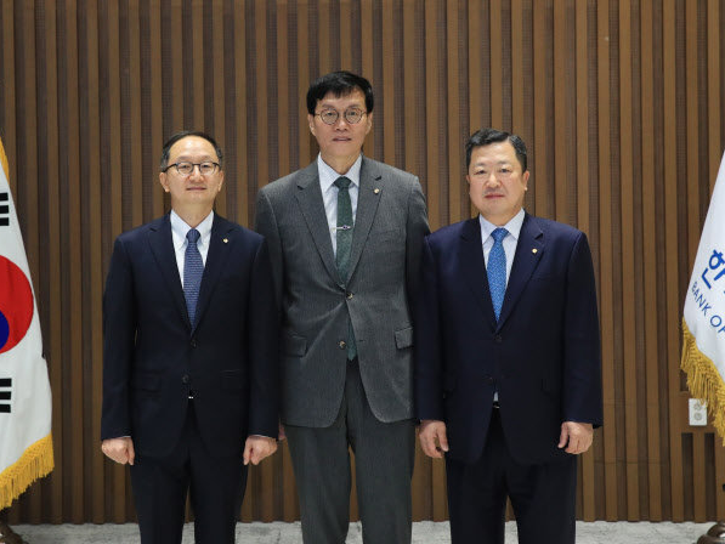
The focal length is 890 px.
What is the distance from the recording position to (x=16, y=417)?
361 cm

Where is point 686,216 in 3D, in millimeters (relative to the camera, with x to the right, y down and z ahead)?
(1502, -256, 4136)

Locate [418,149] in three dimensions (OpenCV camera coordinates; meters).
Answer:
(0.26, -0.57, 4.16)

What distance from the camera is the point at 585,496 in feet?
13.6

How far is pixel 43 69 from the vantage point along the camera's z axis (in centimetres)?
411

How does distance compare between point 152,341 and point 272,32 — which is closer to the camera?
point 152,341

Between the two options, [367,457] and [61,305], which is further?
[61,305]

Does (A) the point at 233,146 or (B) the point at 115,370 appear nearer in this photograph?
(B) the point at 115,370

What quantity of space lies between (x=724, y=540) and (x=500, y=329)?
78.1 inches

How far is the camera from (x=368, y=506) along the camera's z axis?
2.56 meters

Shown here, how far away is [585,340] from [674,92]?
214cm

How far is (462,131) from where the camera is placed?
414 centimetres

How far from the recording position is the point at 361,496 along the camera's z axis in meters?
2.58

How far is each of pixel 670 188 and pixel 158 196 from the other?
93.5 inches

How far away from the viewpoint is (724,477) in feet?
13.5

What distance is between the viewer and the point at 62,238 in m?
4.11

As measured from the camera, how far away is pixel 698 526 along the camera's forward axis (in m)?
4.11

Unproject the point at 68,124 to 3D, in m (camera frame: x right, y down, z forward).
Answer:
(-1.36, -0.68, 4.09)

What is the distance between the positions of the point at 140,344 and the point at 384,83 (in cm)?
211

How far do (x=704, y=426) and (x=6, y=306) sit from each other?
313cm

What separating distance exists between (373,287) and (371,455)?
1.59 ft
